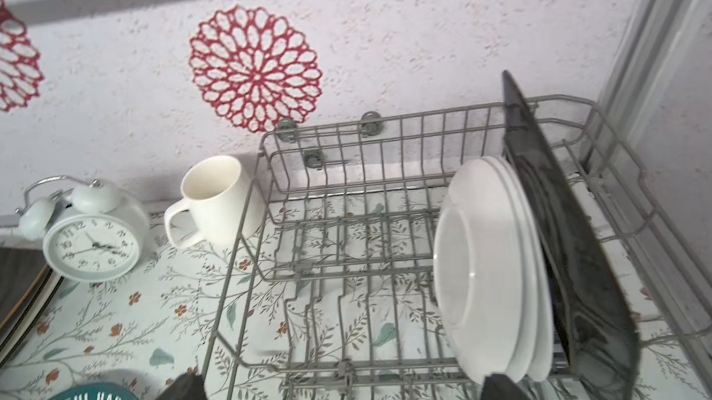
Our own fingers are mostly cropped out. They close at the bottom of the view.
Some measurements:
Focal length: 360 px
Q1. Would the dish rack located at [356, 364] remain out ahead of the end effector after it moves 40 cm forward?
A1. No.

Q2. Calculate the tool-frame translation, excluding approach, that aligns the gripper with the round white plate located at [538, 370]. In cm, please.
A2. right: 14.0 and down: 13.6

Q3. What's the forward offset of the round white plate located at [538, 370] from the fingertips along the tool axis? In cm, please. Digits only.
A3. 11.8

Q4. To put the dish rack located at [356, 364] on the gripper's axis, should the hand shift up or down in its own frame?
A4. down

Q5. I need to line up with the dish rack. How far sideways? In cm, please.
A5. right: 1.1

